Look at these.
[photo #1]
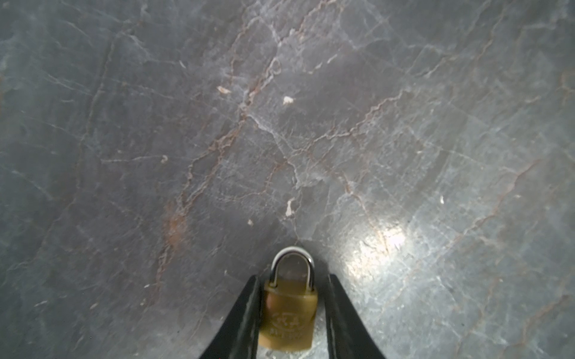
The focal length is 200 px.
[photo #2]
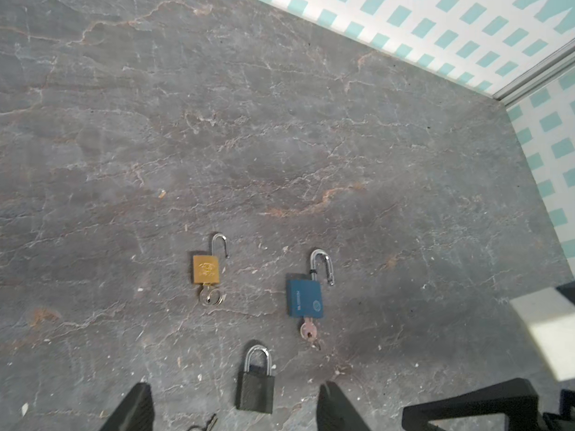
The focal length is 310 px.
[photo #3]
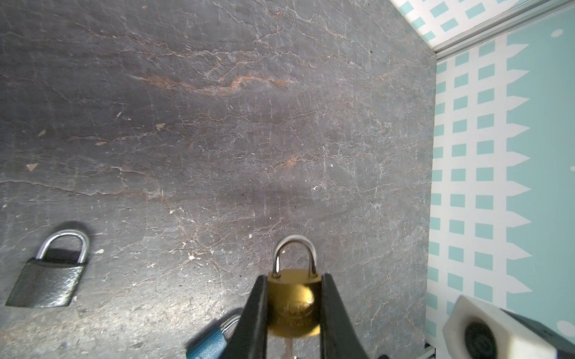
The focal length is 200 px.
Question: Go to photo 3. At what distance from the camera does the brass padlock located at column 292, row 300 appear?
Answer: The distance from the camera to the brass padlock located at column 292, row 300 is 8.2 centimeters.

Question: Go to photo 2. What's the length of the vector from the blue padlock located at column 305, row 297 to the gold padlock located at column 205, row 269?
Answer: The distance separating the blue padlock located at column 305, row 297 and the gold padlock located at column 205, row 269 is roughly 10.5 centimeters.

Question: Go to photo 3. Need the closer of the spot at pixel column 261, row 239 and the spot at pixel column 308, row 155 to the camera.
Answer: Between the spot at pixel column 261, row 239 and the spot at pixel column 308, row 155, the one closer to the camera is the spot at pixel column 261, row 239.

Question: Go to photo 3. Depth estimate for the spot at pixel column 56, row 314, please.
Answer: The estimated depth of the spot at pixel column 56, row 314 from the camera is 15.4 centimeters.

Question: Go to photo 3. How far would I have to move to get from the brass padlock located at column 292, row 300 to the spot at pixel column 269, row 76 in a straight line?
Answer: Measured in 3D, the distance from the brass padlock located at column 292, row 300 to the spot at pixel column 269, row 76 is 24.7 centimeters.

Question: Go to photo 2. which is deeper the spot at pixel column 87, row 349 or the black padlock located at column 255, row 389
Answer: Looking at the spot at pixel column 87, row 349 and the black padlock located at column 255, row 389, the one further back is the black padlock located at column 255, row 389.

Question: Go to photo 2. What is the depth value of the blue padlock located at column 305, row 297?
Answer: In camera coordinates, the blue padlock located at column 305, row 297 has a depth of 31.9 centimeters.

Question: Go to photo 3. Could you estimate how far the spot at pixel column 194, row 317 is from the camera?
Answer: The distance from the camera to the spot at pixel column 194, row 317 is 20.5 centimeters.

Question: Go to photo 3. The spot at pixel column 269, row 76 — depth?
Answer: From where the picture was taken, the spot at pixel column 269, row 76 is about 26.2 centimeters away.

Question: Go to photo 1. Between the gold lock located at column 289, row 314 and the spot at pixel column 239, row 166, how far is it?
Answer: A string stretched from the spot at pixel column 239, row 166 to the gold lock located at column 289, row 314 would measure 6.6 centimeters.

